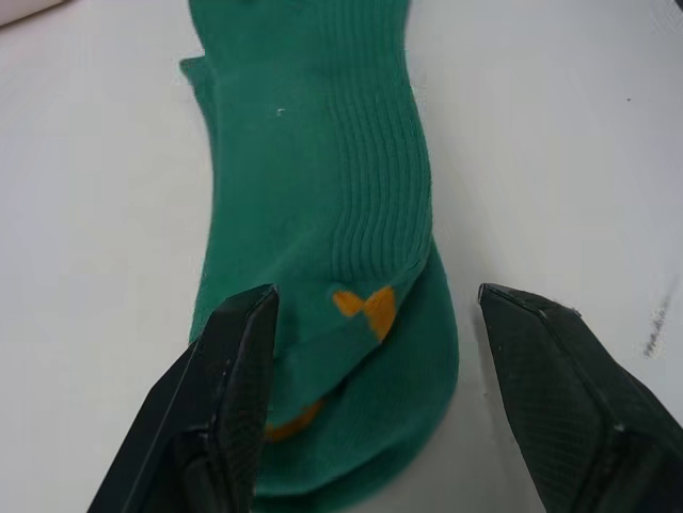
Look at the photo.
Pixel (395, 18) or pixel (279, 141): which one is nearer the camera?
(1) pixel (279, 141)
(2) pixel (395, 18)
1
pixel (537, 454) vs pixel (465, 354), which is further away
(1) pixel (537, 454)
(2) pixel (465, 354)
2
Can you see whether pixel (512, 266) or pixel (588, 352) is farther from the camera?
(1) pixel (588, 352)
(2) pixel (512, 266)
2
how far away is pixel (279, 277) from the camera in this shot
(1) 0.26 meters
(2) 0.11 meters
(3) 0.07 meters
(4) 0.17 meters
2
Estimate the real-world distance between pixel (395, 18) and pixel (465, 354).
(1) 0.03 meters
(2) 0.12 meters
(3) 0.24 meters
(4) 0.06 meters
2
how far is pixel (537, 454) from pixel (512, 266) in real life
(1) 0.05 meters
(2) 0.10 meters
1
